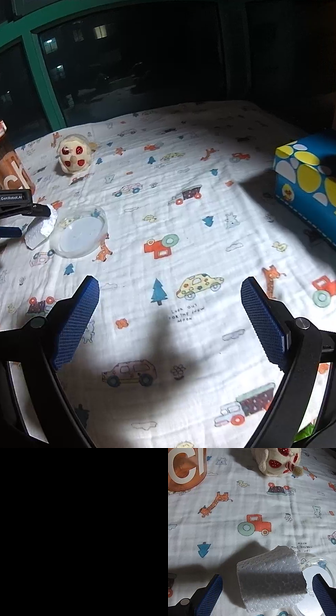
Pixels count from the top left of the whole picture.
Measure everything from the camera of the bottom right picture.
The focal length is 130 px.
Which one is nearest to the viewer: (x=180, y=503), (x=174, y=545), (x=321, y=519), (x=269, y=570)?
(x=269, y=570)

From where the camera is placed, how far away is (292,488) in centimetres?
22.1

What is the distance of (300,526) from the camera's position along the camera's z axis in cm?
18.7

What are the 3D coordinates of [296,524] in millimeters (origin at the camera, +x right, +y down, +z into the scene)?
(66, -12, 187)

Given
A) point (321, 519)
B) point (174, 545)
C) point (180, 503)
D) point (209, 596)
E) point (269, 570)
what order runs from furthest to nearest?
1. point (321, 519)
2. point (180, 503)
3. point (174, 545)
4. point (269, 570)
5. point (209, 596)

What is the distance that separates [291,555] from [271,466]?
15.1 cm

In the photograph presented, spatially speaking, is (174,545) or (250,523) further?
(250,523)

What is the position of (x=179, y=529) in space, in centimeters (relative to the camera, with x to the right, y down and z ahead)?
(-9.3, -0.4, 14.7)

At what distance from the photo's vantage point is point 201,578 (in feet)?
0.424

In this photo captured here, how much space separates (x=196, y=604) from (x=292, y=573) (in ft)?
0.275

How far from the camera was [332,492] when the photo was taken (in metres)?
0.257

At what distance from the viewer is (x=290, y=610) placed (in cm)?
13.0

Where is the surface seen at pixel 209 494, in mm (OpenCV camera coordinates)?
(-64, -55, 178)

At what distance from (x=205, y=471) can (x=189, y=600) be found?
17.6 cm

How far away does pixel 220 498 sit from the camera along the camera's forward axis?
17.9 cm

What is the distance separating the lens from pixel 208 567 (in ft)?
0.447

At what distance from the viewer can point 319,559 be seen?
0.170m

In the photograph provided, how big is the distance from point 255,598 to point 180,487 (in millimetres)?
173

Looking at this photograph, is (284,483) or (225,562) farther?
(284,483)

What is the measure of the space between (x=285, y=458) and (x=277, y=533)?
11.8cm

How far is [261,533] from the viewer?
0.168 metres

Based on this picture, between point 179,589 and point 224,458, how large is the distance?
0.766 feet

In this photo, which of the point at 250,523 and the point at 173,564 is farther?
the point at 250,523
